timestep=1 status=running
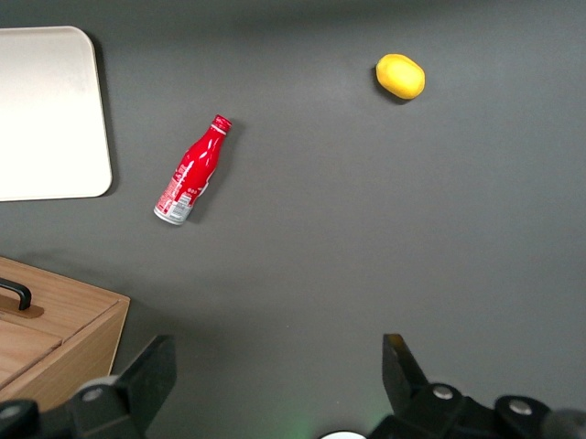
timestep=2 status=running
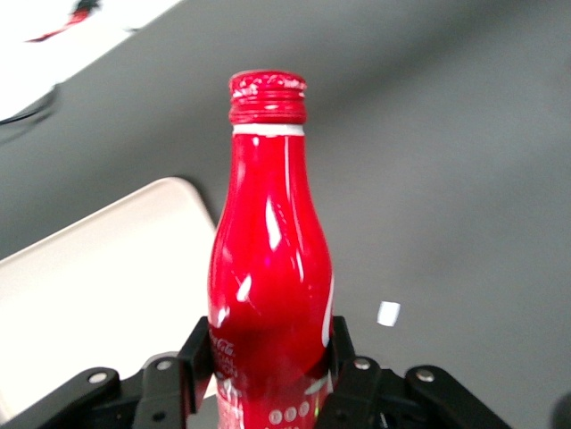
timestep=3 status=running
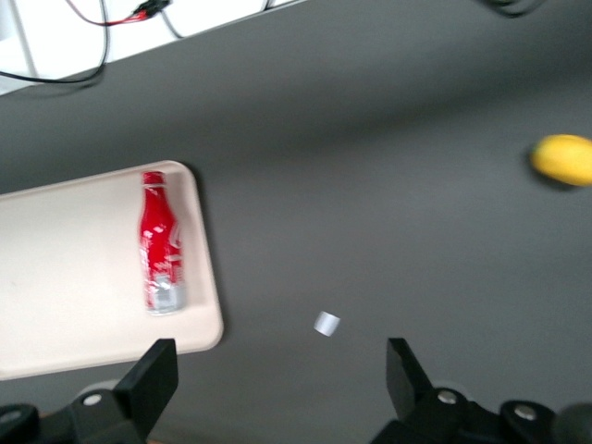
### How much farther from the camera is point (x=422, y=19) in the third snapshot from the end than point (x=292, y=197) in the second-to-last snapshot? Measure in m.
0.427 metres

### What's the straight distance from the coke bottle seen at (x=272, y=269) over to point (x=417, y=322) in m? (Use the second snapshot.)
~0.338 metres

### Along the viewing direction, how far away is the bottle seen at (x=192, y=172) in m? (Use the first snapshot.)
~0.544 metres

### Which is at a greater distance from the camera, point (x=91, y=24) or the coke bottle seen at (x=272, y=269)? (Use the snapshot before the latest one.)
point (x=91, y=24)

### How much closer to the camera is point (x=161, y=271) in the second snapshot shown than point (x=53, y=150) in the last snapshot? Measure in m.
0.096 metres

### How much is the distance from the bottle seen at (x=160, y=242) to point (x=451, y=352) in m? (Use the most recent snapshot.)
~0.415 metres

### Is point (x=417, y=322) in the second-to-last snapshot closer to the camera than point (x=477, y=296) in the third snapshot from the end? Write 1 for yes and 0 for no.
1

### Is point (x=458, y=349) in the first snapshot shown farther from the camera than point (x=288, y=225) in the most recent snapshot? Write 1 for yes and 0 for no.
1

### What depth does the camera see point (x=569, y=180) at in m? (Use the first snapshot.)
~0.600 metres

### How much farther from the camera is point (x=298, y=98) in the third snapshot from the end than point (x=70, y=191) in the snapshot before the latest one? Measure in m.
0.155 metres

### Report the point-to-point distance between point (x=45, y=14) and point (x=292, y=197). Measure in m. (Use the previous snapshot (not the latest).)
~0.444 metres

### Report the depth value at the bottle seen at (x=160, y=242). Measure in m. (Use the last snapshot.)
~0.465 metres

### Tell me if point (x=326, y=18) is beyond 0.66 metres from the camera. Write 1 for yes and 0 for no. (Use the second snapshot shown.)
0

